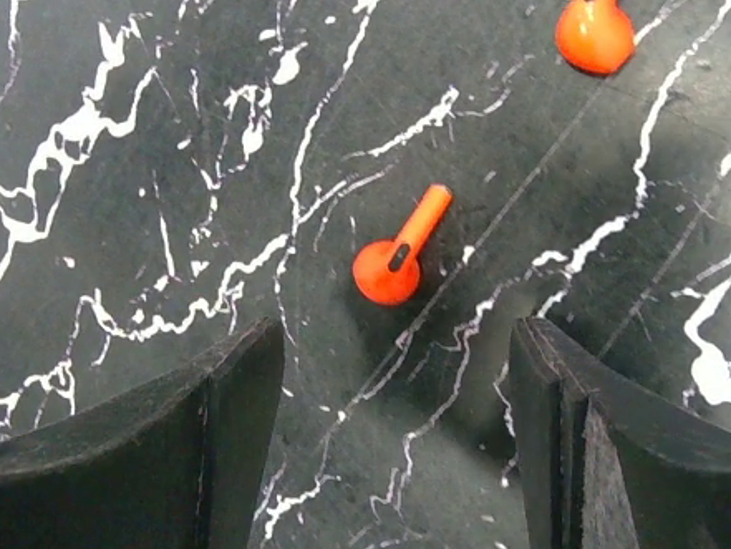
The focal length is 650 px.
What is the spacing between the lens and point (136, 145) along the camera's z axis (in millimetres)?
202

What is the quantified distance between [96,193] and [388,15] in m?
0.11

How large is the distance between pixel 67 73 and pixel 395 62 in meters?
0.11

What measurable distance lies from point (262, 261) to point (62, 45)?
0.317 feet

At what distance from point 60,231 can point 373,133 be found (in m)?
0.12

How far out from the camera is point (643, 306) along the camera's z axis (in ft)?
0.47

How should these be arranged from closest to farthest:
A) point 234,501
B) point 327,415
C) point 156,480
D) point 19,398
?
point 156,480 < point 234,501 < point 327,415 < point 19,398

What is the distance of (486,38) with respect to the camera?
0.15 m

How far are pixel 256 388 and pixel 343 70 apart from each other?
87mm

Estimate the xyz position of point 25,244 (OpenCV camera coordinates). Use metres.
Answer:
(-0.113, -0.010, 0.229)

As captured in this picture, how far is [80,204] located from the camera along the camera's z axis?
8.49 inches

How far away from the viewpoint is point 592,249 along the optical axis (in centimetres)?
14.7

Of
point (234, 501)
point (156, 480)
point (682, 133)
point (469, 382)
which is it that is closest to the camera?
point (156, 480)

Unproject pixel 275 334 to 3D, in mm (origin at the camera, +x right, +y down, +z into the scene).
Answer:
(-19, 13, 146)

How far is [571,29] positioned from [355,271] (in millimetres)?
76

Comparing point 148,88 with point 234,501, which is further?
point 148,88

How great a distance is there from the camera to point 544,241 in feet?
0.50

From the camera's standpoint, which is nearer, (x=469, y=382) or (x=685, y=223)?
(x=685, y=223)

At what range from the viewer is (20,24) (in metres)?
0.22

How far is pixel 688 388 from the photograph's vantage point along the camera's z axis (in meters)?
0.14

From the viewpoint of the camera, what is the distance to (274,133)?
7.09 inches

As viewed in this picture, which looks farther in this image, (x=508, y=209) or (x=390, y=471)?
(x=390, y=471)

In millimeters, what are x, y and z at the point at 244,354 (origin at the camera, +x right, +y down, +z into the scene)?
(-21, 14, 117)
